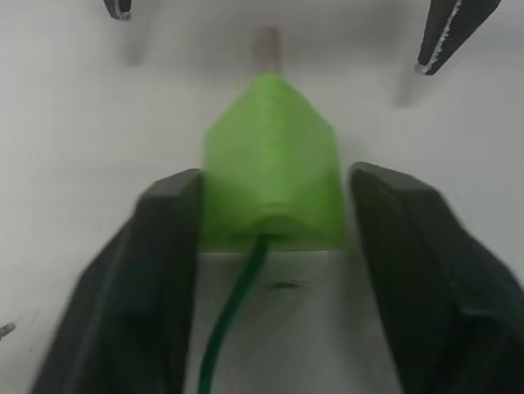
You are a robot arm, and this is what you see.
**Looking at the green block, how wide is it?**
Approximately 1.2 inches

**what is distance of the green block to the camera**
Approximately 3.2 inches

